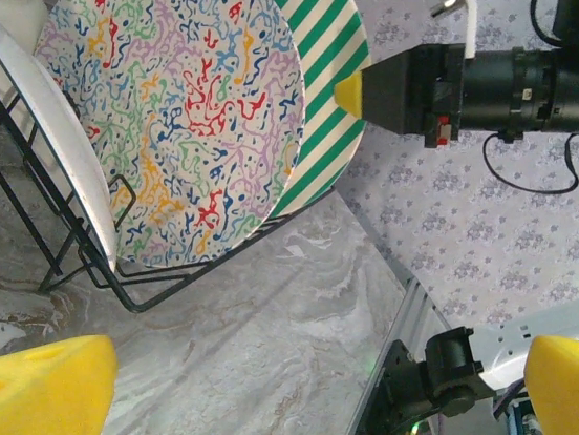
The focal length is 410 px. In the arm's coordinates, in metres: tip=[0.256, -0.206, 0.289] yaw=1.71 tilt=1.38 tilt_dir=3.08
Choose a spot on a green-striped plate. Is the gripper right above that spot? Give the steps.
Green-striped plate: at (330, 78)
Where the gripper would land: below the image
Offset right in the image ≈ 0.045 m
Offset up in the image ≈ 0.267 m
Image right, in the arm's axes = (cos(yaw), sin(yaw)) = (cos(1.71), sin(1.71)) = (-0.139, 0.990)
Image up, in the arm's axes = (-sin(yaw), cos(yaw)) = (-0.990, -0.139)
Move = offset right × image right + offset up × image up = 0.045 × (-0.139, 0.990) + 0.267 × (-0.990, -0.139) = (-0.271, 0.007) m
Target = tip + move = (0.256, -0.206) + (-0.271, 0.007) = (-0.015, -0.199) m
Length of the move = √((-0.271)² + 0.007²) = 0.271 m
Lined up (within 0.02 m)? 0.271 ≥ 0.02, so no
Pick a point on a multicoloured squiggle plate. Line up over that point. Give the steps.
Multicoloured squiggle plate: at (174, 109)
Where the gripper would land: below the image
Offset right in the image ≈ -0.033 m
Offset up in the image ≈ 0.249 m
Image right, in the arm's axes = (cos(yaw), sin(yaw)) = (cos(1.71), sin(1.71)) = (-0.139, 0.990)
Image up, in the arm's axes = (-sin(yaw), cos(yaw)) = (-0.990, -0.139)
Move = offset right × image right + offset up × image up = -0.033 × (-0.139, 0.990) + 0.249 × (-0.990, -0.139) = (-0.242, -0.067) m
Target = tip + move = (0.256, -0.206) + (-0.242, -0.067) = (0.014, -0.273) m
Length of the move = √((-0.242)² + (-0.067)²) = 0.251 m
Already lined up (within 0.02 m)? 0.251 ≥ 0.02, so no
